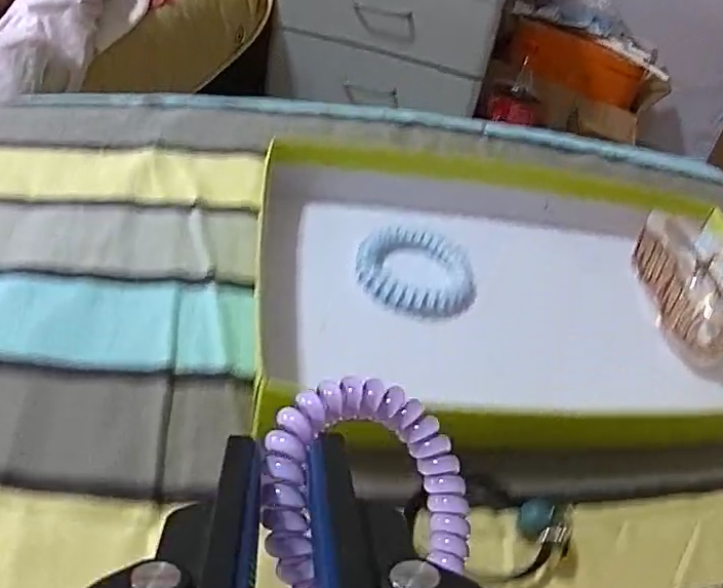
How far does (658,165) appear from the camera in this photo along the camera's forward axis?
1.447ft

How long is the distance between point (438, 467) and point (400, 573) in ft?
0.190

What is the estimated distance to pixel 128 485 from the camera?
196 mm

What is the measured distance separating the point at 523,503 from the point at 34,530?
0.570ft

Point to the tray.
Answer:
(537, 399)

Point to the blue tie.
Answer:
(413, 270)

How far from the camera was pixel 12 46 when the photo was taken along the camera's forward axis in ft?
1.624

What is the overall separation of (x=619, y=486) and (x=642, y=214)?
0.180 m

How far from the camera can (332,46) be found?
1.041m

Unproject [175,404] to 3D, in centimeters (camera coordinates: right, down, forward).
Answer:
(-6.8, 4.1, 22.2)

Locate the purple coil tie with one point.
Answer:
(360, 469)

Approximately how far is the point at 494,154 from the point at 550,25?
0.949 meters

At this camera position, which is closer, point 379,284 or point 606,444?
point 606,444

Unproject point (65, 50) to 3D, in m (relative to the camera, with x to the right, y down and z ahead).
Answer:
(-0.295, -0.249, 0.554)

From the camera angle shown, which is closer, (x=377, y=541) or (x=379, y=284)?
(x=377, y=541)

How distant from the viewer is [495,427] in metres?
0.218

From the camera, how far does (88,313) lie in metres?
0.243

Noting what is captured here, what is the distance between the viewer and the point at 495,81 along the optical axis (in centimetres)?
114.5

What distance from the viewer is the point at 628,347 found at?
292 millimetres

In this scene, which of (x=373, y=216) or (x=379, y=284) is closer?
(x=379, y=284)

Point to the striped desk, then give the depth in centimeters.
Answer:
(42,303), 24.1 centimeters
